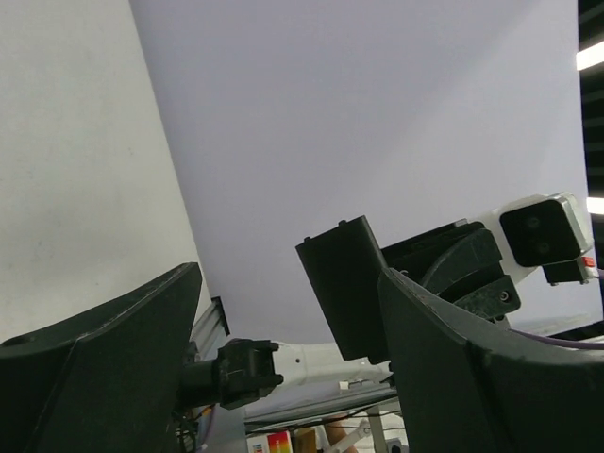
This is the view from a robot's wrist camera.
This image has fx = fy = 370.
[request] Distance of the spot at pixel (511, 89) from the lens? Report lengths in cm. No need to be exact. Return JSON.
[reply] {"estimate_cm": 80}
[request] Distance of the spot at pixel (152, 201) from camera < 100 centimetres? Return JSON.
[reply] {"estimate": true}
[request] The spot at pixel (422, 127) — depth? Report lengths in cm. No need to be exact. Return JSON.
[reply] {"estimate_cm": 81}
